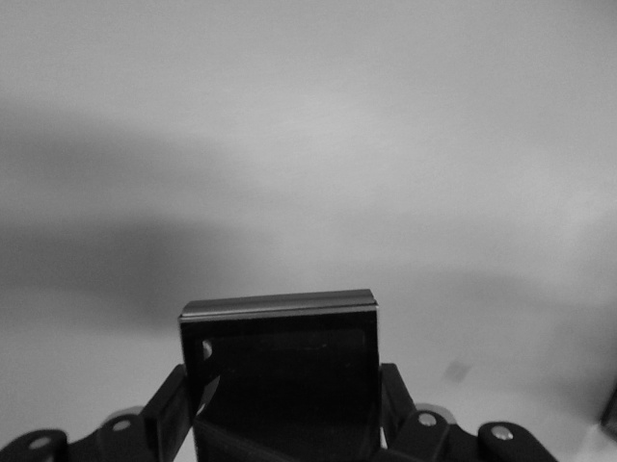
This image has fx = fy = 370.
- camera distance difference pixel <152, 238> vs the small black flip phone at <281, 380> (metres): 0.145
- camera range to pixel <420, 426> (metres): 0.106
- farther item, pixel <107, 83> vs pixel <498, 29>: pixel <498, 29>
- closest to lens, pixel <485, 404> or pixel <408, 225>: pixel <408, 225>
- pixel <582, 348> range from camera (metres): 0.471
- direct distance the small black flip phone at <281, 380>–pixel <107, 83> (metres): 0.228
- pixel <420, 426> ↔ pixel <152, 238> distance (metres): 0.239
